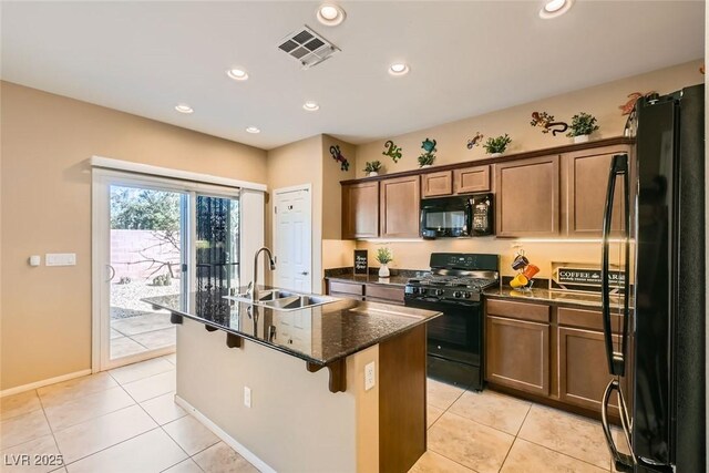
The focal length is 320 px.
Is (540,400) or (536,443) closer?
(536,443)

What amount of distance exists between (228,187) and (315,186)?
4.16 ft

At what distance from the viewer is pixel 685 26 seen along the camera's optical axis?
83.7 inches

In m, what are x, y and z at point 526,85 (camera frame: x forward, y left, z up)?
(2.93, -1.60, 1.40)

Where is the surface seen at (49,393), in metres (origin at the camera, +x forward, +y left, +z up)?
(2.90, 2.80, -1.45)

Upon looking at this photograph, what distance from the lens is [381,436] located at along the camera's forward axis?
1712 millimetres

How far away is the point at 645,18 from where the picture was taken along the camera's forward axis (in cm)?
204

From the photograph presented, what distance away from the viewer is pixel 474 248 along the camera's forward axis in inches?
145

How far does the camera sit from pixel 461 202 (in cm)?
346

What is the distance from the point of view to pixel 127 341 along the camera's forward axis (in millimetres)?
3738

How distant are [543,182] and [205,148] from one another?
404 centimetres

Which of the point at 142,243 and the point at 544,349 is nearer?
the point at 544,349

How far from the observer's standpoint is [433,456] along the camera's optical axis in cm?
210

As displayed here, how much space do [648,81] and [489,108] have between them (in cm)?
128

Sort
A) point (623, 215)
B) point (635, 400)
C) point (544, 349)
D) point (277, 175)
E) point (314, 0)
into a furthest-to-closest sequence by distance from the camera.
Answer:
1. point (277, 175)
2. point (544, 349)
3. point (314, 0)
4. point (623, 215)
5. point (635, 400)

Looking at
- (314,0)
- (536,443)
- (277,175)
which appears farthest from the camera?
(277,175)

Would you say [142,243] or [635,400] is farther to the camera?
[142,243]

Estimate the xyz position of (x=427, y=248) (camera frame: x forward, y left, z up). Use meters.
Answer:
(4.08, -0.94, -0.16)

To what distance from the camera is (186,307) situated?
7.34ft

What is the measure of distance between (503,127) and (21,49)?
4.30 m

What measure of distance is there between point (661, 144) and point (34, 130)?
14.7 feet

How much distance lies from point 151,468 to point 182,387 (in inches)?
29.5

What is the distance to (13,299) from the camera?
2896 mm
